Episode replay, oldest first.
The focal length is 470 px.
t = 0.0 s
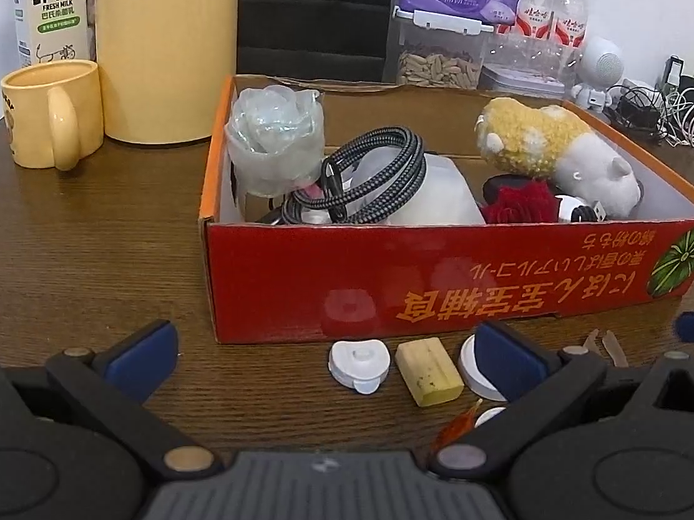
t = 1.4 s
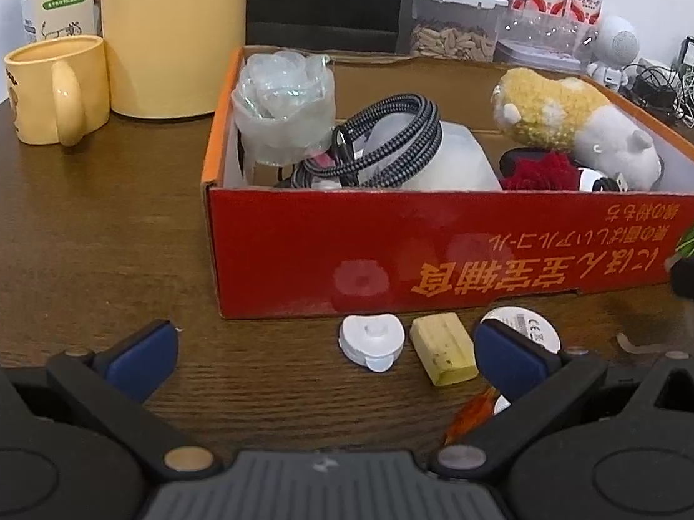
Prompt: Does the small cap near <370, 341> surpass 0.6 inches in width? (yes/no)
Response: yes

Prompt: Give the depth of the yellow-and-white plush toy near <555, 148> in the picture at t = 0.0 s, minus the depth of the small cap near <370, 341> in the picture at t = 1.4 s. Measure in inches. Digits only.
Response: 5.0

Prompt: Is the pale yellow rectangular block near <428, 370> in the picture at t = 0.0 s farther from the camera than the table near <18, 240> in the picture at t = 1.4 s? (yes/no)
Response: no

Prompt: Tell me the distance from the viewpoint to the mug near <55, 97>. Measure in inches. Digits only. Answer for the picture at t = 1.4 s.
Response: 11.7

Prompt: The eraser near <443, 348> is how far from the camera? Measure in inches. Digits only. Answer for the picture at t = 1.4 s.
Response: 7.3

